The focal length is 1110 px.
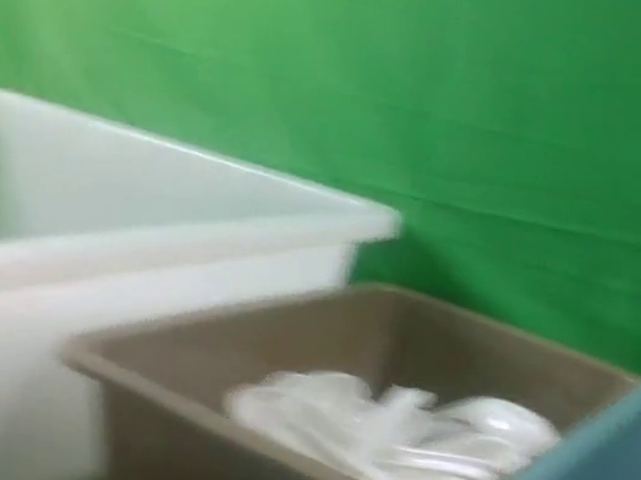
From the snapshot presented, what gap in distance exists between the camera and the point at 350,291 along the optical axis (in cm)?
73.7

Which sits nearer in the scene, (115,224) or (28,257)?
(28,257)

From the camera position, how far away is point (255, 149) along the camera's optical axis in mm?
870

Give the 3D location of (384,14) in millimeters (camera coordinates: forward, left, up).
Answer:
(798, -46, 160)

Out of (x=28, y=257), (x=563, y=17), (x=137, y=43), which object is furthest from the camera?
(x=137, y=43)

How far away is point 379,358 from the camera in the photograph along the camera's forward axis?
0.756 metres

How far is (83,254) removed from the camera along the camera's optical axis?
558mm

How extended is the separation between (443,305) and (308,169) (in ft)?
0.541

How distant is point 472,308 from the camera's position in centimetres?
76.8

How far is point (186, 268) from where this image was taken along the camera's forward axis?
2.063 ft

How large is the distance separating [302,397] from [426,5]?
301 mm

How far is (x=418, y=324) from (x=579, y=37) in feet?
0.715

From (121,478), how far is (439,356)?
0.250 m

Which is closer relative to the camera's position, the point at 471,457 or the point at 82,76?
the point at 471,457

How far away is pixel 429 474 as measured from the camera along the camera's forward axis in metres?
0.588

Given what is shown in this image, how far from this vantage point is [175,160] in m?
0.829

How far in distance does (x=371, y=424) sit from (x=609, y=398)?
0.155 metres

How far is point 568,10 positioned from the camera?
2.354 ft

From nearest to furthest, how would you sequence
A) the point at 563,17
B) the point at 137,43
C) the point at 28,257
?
the point at 28,257 → the point at 563,17 → the point at 137,43

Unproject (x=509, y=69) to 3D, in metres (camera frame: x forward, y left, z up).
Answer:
(0.744, -0.126, 0.116)

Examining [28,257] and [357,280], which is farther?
[357,280]

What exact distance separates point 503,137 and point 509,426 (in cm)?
20.7

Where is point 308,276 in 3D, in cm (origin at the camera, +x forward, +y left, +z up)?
(72.5, 0.7, -2.4)
